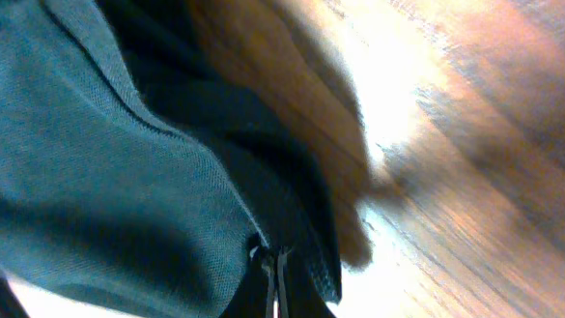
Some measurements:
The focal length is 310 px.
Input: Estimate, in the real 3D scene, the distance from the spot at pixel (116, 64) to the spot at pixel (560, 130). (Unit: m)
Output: Around 0.133 meters.
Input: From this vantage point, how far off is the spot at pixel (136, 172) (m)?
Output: The spot at pixel (136, 172) sits about 0.125 meters away.
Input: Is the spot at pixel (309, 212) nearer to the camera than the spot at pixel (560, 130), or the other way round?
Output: The spot at pixel (560, 130), by the look of it.
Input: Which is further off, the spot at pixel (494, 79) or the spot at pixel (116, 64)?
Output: My answer is the spot at pixel (116, 64).
